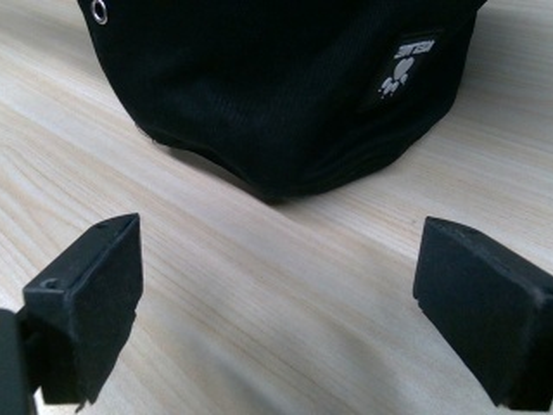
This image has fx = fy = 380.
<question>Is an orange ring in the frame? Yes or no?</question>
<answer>No.</answer>
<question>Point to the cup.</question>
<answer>Cup not visible.</answer>
<question>Find the small paw-print label. Give the pixel, then the depth in mm.</question>
<answer>(403, 66), 138 mm</answer>
<question>Pixel (12, 166) closer than pixel (396, 395)? Yes or no?</question>
<answer>No.</answer>
